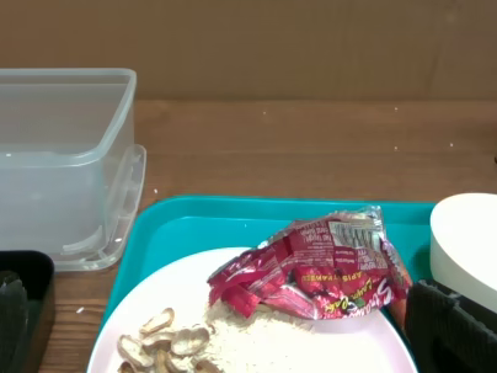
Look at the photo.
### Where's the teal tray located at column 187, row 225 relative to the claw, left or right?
Left.

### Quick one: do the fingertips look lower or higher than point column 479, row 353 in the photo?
Higher.

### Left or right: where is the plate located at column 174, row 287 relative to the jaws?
Left.

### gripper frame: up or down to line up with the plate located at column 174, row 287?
Down.

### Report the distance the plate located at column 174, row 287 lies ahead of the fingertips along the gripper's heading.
0.143 meters.

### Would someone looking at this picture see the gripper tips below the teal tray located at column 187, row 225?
Yes.

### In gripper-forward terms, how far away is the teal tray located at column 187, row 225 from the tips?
0.223 meters.

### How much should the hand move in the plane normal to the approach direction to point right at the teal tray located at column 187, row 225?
Left 0.027 meters, then down 0.145 meters.

